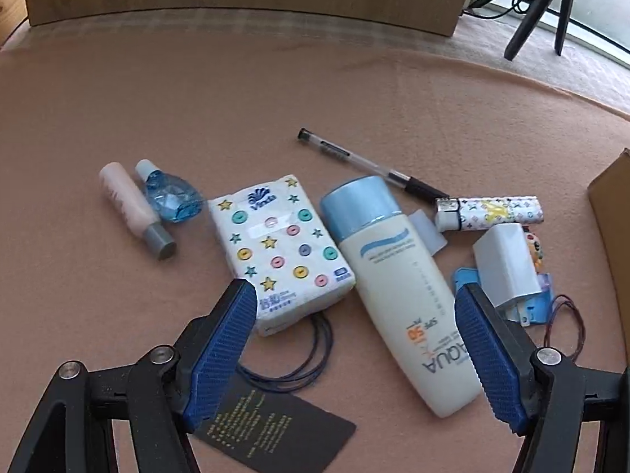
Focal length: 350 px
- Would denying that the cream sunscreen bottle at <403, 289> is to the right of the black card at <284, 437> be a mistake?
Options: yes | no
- yes
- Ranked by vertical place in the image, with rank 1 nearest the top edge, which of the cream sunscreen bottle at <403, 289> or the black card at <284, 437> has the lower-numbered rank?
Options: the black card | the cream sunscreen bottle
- the cream sunscreen bottle
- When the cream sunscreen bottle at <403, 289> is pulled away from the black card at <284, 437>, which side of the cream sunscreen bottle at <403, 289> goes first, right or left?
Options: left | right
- right
